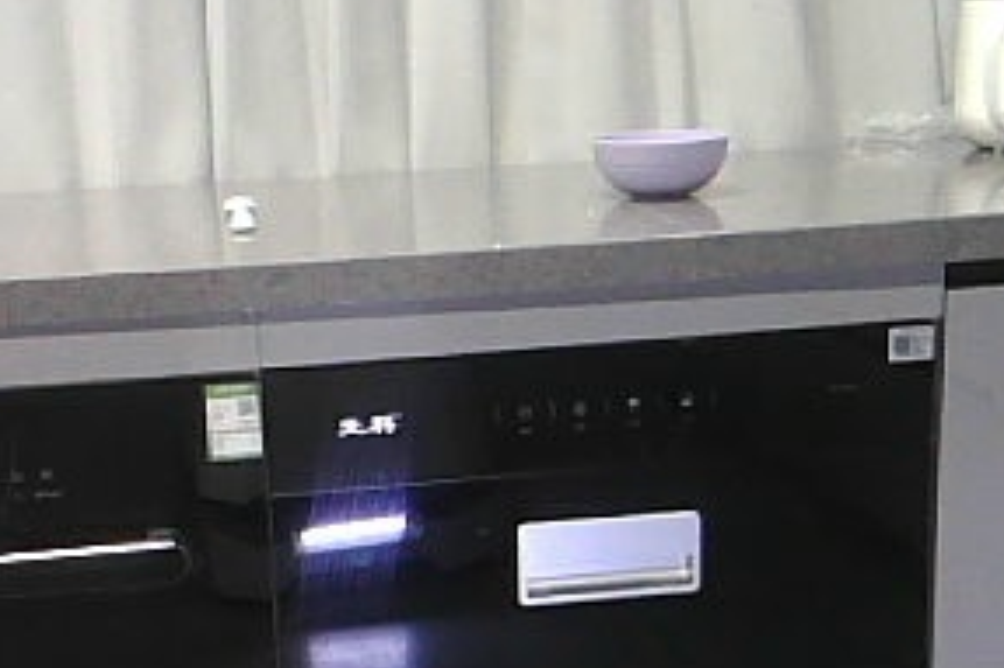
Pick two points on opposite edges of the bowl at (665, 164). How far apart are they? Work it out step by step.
True span ≈ 11.8 cm
Opposite edges: (596, 164), (722, 164)
Span in pixels = 722 - 596 = 126 px
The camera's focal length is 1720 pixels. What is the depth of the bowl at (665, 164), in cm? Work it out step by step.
Distance = focal length * true span / span in pixels = 1720 * 11.8 / 126 = 161.1 cm
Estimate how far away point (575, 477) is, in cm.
148.2
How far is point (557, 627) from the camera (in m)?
1.52
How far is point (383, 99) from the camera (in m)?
2.01
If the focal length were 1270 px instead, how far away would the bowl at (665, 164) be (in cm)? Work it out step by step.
Distance = focal length * true span / span in pixels = 1270 * 11.8 / 126 = 118.9 cm
